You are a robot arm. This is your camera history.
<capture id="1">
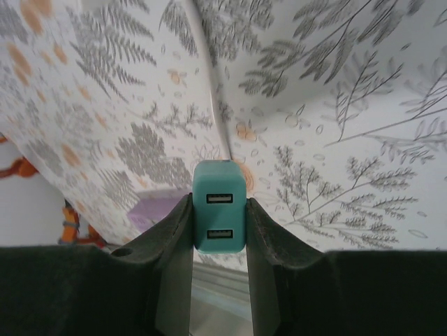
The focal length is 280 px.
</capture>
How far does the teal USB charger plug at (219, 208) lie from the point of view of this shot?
roughly 5.1 inches
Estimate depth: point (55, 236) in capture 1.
roughly 31.9 inches
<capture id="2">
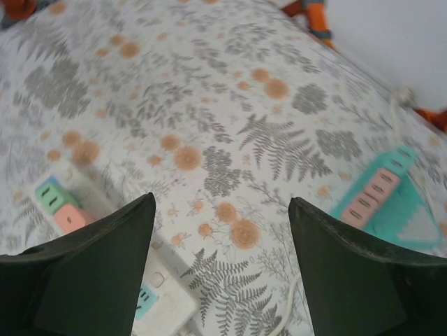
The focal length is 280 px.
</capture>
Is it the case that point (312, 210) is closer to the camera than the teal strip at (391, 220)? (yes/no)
yes
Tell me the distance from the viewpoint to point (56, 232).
roughly 15.5 inches
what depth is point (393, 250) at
roughly 3.0 inches
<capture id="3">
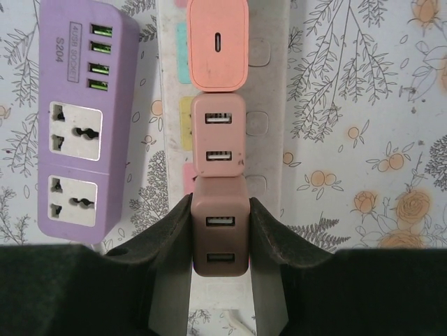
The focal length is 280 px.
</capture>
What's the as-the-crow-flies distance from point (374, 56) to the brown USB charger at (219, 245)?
roughly 6.7 inches
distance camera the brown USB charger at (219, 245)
roughly 4.8 inches
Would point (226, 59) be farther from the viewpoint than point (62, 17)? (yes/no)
no
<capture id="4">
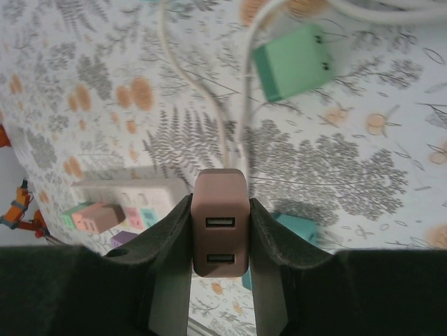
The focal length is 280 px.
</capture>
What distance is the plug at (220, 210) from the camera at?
roughly 4.6 inches
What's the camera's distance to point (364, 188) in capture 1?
roughly 6.7 inches
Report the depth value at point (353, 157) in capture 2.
roughly 16.6 inches
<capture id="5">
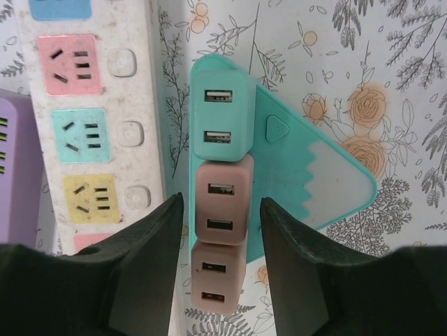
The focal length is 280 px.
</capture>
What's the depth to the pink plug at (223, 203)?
roughly 5.1 inches
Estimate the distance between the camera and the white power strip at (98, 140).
roughly 6.8 inches
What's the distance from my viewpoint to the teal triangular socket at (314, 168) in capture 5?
roughly 6.4 inches
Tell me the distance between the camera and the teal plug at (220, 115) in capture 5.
roughly 4.8 inches
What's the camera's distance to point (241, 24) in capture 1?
roughly 5.9 inches
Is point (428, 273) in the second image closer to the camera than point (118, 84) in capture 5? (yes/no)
yes
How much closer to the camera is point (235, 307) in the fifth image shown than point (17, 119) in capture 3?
2.6 inches
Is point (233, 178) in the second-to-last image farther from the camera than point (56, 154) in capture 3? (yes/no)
no
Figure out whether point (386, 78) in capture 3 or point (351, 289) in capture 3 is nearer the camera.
point (351, 289) in capture 3
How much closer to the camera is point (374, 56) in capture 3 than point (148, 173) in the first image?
6.0 inches
